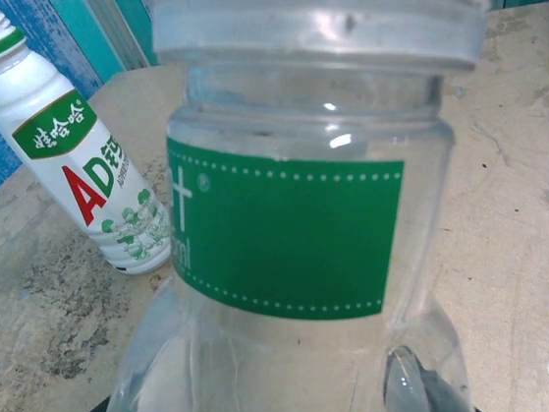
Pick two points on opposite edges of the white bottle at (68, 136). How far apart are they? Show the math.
Physical span ≈ 5.4 cm
Endpoints: (29, 167), (96, 116)
Span in the image = sqrt((96 - 29)^2 + (167 - 116)^2) = 84 px
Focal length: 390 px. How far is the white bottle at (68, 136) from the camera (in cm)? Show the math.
Depth = focal length * physical span / span in the image = 390 * 5.4 / 84 = 25.1 cm
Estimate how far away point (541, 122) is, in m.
0.32
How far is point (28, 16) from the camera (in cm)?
57.7
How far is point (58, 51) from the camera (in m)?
0.62
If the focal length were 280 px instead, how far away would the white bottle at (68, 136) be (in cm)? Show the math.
Depth = focal length * physical span / span in the image = 280 * 5.4 / 84 = 18.0 cm
